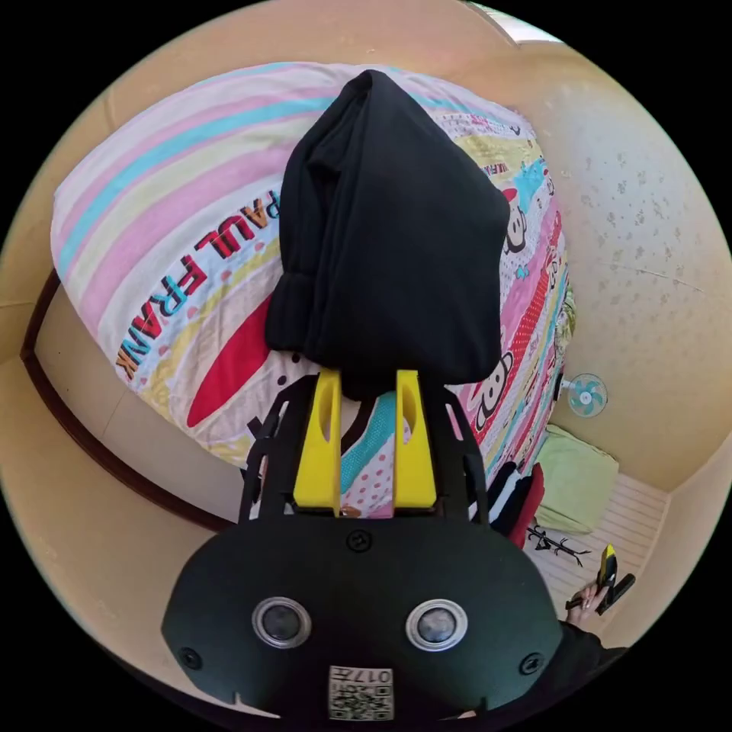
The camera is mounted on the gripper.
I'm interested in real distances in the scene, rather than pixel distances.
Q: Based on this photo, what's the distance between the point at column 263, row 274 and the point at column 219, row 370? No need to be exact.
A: It's about 6 cm.
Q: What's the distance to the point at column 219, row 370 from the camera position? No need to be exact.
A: 10 cm.
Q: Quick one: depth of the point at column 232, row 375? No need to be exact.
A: I'd say 11 cm.
